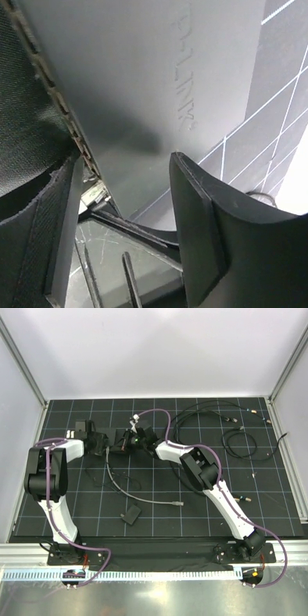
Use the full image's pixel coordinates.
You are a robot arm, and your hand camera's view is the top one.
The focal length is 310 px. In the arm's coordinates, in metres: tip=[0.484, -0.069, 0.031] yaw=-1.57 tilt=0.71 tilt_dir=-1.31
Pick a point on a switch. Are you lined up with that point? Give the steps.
Switch: pixel (139, 50)
Where the gripper would land if lowered straight down: (125, 159)
Offset right in the image ≈ -0.001 m
Offset up in the image ≈ 0.062 m
Image right, in the arm's axes = (cos(yaw), sin(yaw)) = (cos(-1.57), sin(-1.57)) = (0.001, -1.000)
Image up, in the arm's axes = (-sin(yaw), cos(yaw)) = (1.000, 0.001)
Move = offset right × image right + offset up × image up = -0.001 × (0.001, -1.000) + 0.062 × (1.000, 0.001) = (0.062, 0.001) m
New position = tip + move = (0.484, -0.069) + (0.062, 0.001) = (0.546, -0.068) m
Distance to move = √(0.062² + 0.001²) = 0.062 m
Lined up (within 0.02 m)? 0.062 ≥ 0.02, so no
